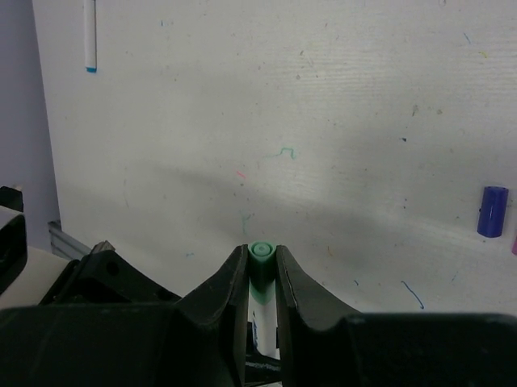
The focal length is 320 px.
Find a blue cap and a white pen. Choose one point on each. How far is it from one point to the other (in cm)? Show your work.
Blue cap: pixel (493, 210), depth ≈ 18.9 cm
White pen: pixel (90, 39), depth ≈ 43.2 cm
Gap across the image ≈ 43.9 cm
Depth gap = 43.2 - 18.9 = 24.3 cm
Distance = √(gap across the image² + depth gap²) = √(43.9² + 24.3²) = 50.2 cm
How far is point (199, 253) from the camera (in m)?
0.38
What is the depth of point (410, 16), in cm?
20.3
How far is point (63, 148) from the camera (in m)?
0.56
